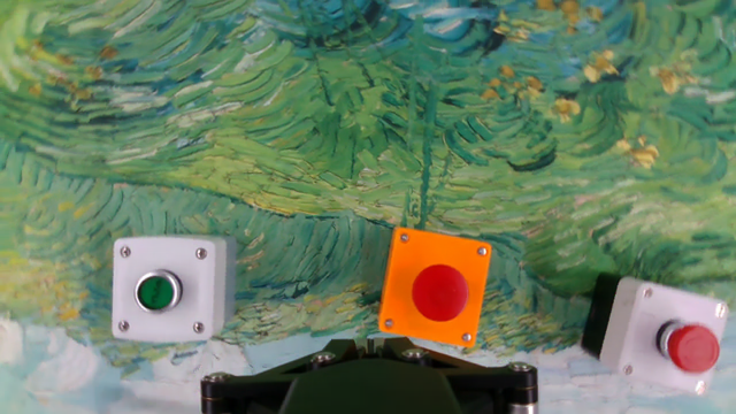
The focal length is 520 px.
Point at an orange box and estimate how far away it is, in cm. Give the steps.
Pixel: (437, 290)
Edge pixels: (425, 339), (443, 236)
Size in pixels = √((443 - 425)² + (339 - 236)²) = 105 px
True size ≈ 7.7 cm
Distance from the camera = focal length · true size / size in pixels = 520 · 7.7 / 105 = 38.1 cm
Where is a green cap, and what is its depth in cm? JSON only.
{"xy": [159, 292], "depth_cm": 36.0}
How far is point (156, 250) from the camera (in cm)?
36.8
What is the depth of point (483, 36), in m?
0.446
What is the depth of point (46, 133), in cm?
43.3
